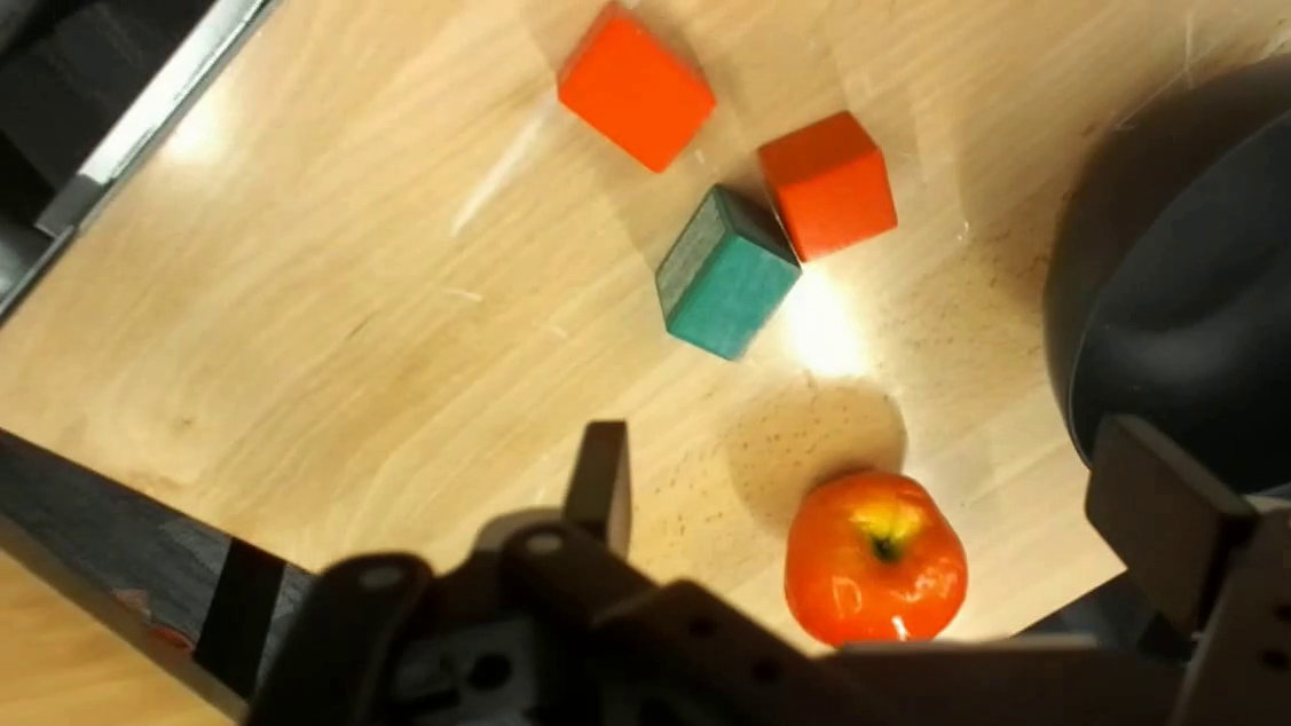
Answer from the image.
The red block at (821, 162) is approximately 3.3 cm in width.
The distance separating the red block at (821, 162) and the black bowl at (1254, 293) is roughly 19.3 cm.
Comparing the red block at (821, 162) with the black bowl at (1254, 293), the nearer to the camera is the red block.
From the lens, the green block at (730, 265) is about 25.3 cm away.
